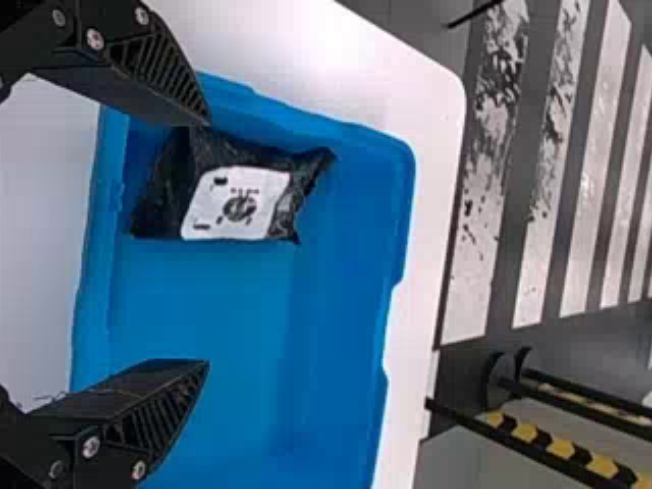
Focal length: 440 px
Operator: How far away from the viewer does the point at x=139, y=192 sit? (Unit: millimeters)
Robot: 298 mm
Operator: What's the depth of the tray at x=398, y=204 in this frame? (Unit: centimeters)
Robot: 36.8 cm
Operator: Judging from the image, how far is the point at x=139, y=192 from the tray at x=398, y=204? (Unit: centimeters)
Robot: 19.5 cm
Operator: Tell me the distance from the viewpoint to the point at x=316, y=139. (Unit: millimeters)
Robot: 317 mm
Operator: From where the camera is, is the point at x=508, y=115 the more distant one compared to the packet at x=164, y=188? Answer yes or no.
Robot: yes
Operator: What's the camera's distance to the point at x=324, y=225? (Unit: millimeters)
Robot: 408 mm
